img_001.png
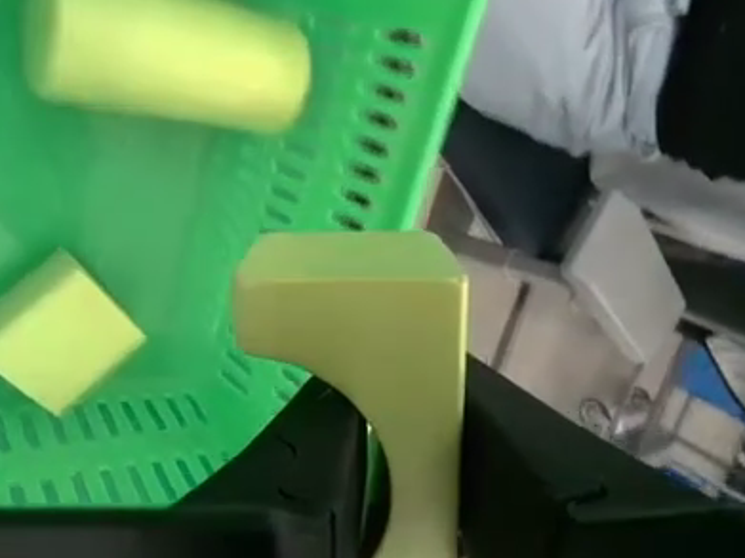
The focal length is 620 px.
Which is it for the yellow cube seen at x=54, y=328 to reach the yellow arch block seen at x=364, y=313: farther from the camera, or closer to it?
closer
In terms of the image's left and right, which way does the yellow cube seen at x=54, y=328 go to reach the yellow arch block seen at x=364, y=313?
right
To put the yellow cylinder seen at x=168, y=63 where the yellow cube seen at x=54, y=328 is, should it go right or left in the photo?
left
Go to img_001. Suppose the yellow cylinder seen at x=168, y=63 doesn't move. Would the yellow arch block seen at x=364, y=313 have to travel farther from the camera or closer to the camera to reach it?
farther
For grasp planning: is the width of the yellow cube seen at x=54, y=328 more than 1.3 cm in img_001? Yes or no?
yes
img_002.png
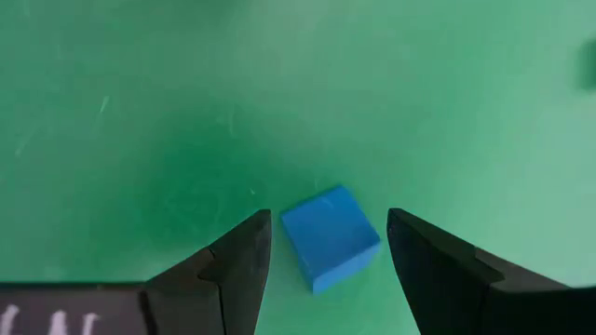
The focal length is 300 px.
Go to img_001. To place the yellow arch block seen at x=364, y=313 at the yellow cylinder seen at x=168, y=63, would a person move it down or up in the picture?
up
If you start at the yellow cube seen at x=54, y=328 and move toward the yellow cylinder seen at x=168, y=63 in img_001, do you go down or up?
up
